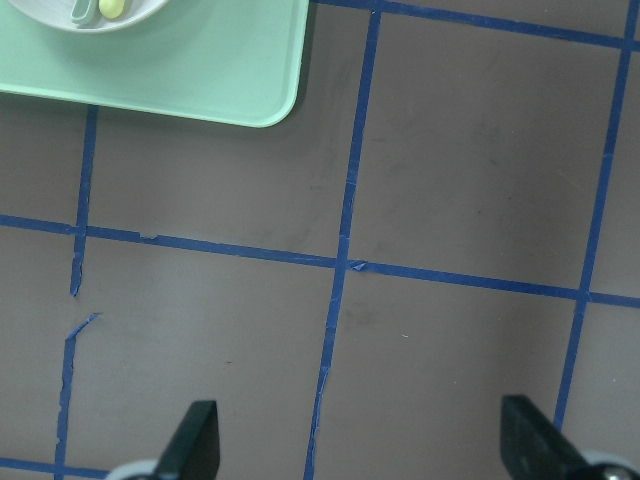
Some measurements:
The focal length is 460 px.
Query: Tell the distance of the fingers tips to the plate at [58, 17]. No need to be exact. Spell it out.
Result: Four hundred thirty-seven millimetres.
